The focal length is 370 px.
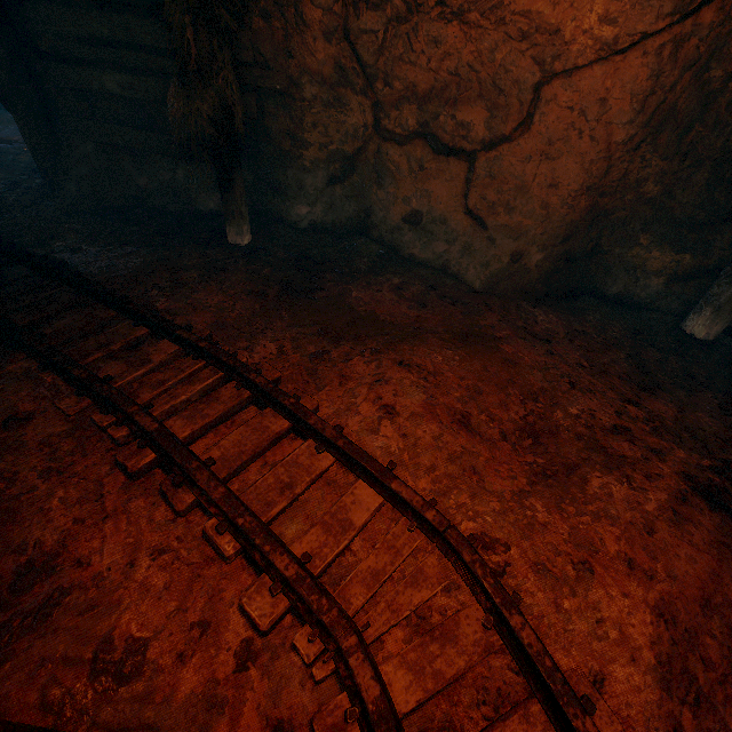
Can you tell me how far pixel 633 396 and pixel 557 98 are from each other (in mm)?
2763

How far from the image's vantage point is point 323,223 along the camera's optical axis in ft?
16.9

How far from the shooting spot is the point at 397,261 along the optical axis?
4777 mm

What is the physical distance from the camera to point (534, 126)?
139 inches

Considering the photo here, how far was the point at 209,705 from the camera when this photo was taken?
1.51m

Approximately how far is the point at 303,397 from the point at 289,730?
1751 mm

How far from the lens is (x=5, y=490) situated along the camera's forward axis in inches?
79.8

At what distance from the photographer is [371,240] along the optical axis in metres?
5.07

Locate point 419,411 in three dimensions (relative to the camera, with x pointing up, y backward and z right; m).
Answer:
(-0.33, -2.64, 0.38)

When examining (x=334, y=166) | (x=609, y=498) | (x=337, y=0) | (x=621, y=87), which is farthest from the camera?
(x=334, y=166)

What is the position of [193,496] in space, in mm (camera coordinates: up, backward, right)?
(-741, -2070, -974)

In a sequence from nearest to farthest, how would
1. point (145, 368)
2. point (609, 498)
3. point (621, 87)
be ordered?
point (609, 498), point (145, 368), point (621, 87)

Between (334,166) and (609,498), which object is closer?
(609,498)

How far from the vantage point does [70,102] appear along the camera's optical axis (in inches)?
178

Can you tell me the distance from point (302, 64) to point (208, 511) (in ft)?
14.0

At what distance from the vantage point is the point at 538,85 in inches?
132

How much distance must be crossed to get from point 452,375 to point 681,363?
2.66 m

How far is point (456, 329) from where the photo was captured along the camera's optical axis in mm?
3525

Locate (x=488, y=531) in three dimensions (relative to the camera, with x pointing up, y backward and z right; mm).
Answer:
(-916, -2029, 682)

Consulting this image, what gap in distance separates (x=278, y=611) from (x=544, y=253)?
13.1 ft

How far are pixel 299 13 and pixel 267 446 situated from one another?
3.99 metres

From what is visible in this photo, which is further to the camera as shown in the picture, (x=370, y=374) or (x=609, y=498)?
(x=370, y=374)

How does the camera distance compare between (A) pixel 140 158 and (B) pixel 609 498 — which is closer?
(B) pixel 609 498
